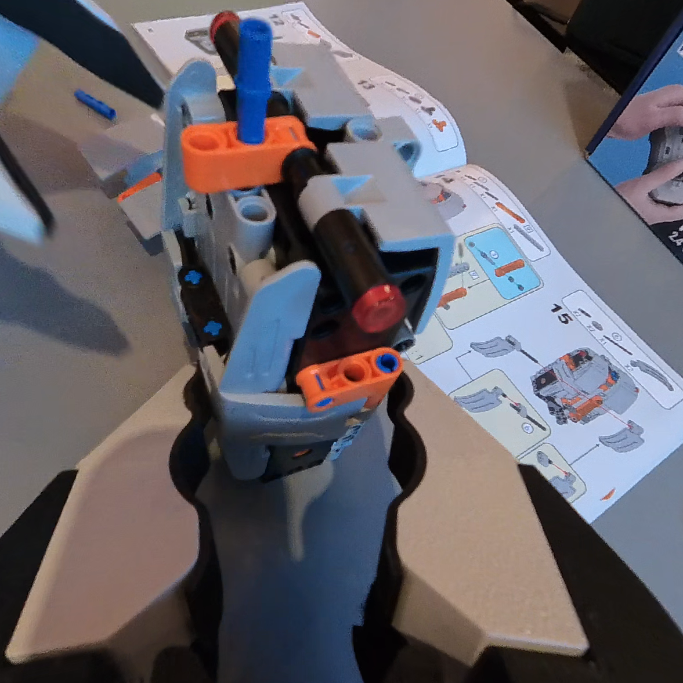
Query: which of the point at (97, 159) and the point at (58, 571) does the camera see from farther away
Result: The point at (97, 159)
Query: Quick check: how far is the point at (208, 94) from the point at (334, 290)?
Result: ~5 cm
Query: How far is the point at (134, 342) from where the picture was taken?
Result: ~18 cm
